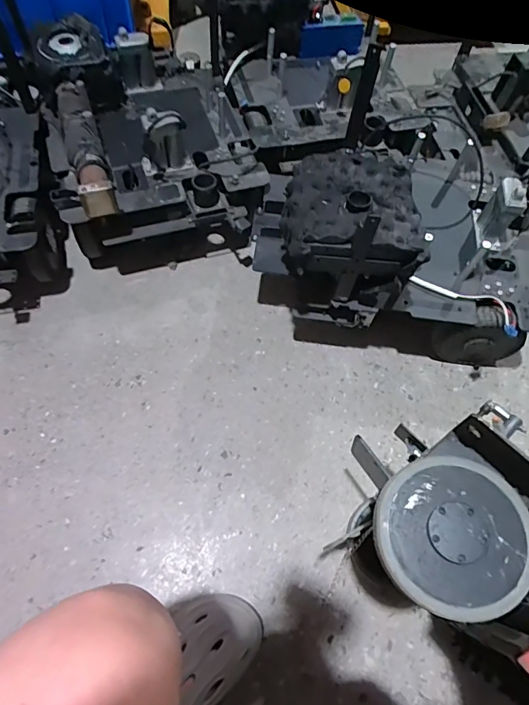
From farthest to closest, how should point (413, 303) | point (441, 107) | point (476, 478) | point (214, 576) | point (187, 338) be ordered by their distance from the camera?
point (441, 107) > point (187, 338) > point (413, 303) > point (214, 576) > point (476, 478)

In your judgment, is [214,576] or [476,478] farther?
[214,576]

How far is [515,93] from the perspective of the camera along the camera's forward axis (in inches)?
39.50

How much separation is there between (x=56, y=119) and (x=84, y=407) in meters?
0.64

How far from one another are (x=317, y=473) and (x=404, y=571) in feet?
1.35

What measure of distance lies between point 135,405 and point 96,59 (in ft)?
2.38

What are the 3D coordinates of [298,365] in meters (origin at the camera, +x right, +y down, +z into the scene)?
(0.072, 0.027, 0.910)

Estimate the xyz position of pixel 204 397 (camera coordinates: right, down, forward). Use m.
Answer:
(-0.120, 0.090, 0.874)

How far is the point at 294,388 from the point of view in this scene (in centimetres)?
88.3

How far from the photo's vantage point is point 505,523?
1.368ft

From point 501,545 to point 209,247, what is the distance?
0.85m

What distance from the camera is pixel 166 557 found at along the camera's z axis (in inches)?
28.75

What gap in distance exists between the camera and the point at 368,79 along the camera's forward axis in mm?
820

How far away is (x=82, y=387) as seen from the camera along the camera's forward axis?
2.832 ft

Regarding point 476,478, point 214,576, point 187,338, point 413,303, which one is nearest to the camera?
point 476,478

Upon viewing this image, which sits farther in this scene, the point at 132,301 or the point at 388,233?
the point at 132,301

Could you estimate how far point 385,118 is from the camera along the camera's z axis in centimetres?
100.8

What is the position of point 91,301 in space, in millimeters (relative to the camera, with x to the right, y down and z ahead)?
(-383, -112, 965)

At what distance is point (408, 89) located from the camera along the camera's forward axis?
1.13 meters

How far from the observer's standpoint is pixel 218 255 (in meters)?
1.05

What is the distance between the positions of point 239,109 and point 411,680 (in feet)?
3.85

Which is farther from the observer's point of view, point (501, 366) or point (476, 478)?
point (501, 366)

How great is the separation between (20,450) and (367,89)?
942 millimetres
